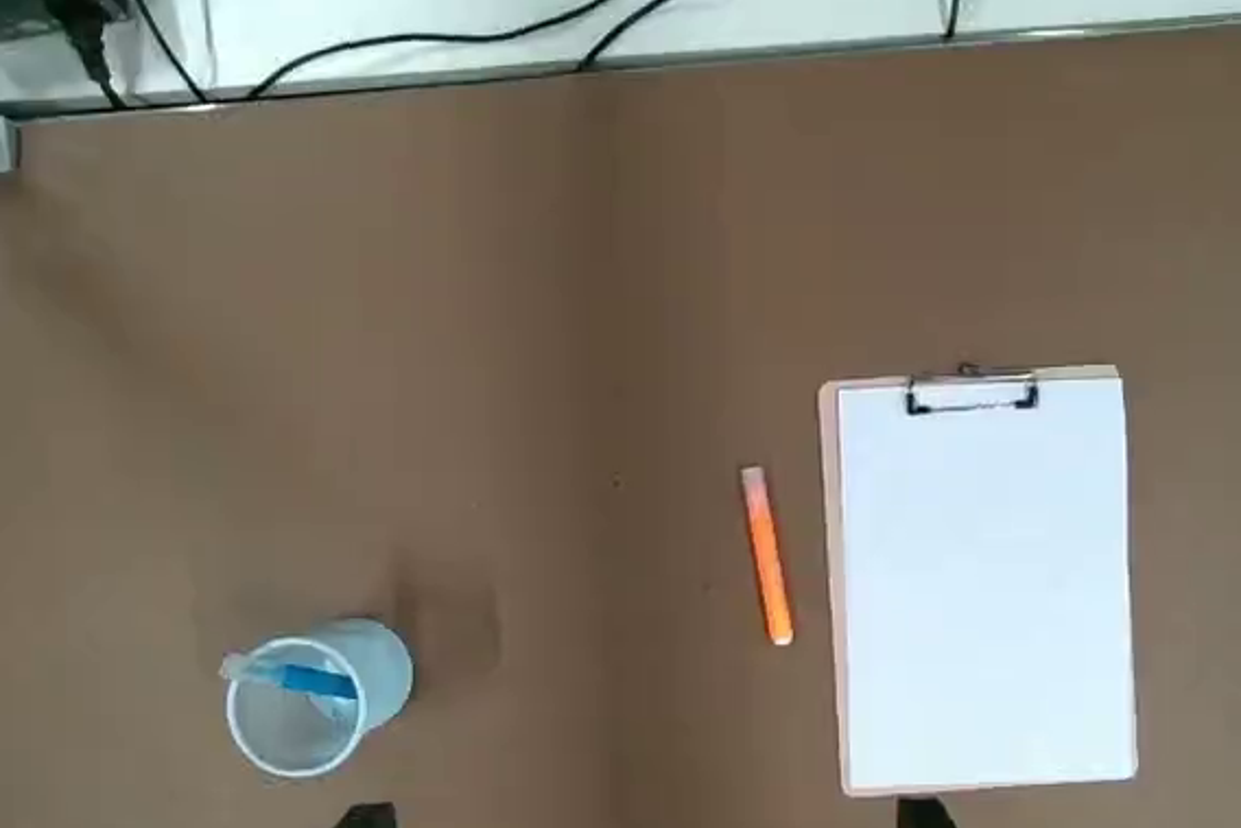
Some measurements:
**A vertical line starts at the photo's centre and slides sideways. To reach a side edge without ever crossing the blue cup, which way should it slide, left or right?**
right

**If the blue cup swapped spots with whatever lies at the centre of the frame, would the centre item head right or left?**
left

